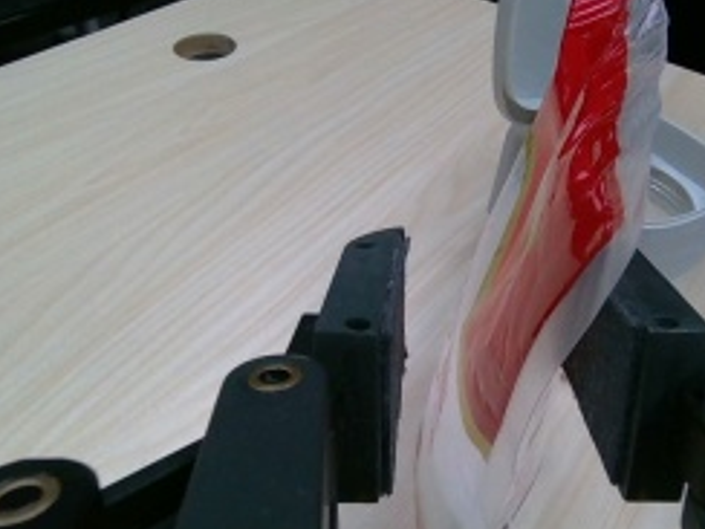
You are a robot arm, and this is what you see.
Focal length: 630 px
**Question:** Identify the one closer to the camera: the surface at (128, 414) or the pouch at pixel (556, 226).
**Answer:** the pouch at pixel (556, 226)

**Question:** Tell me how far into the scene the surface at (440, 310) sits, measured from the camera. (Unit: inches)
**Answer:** 12.8in

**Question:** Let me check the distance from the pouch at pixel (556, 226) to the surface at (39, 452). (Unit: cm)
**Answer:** 26.5cm

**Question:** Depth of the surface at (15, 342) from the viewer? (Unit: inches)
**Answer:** 12.6in

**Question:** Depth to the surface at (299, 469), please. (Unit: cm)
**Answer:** 6.1cm

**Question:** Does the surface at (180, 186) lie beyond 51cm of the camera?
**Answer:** nope

